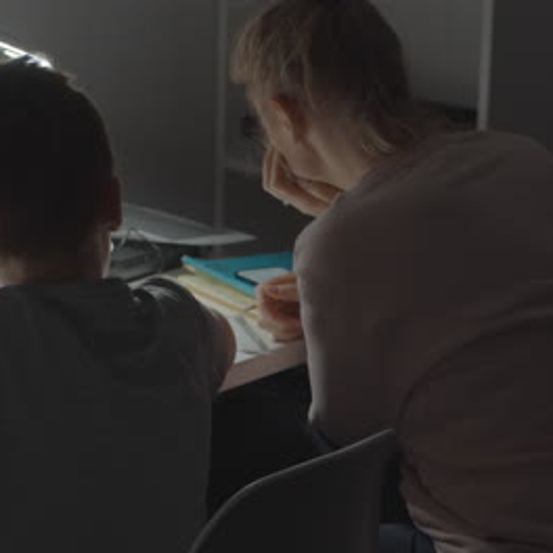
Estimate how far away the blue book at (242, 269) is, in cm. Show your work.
Edges: (183, 264), (293, 259)
Real size ~ 13.4 cm
Apparent size = sqrt((293 - 183)**2 + (264 - 259)**2) = 110 px
Focal length ~ 2180 px
Distance from the camera = focal length * real size / apparent size = 2180 * 13.4 / 110 = 265.6 cm
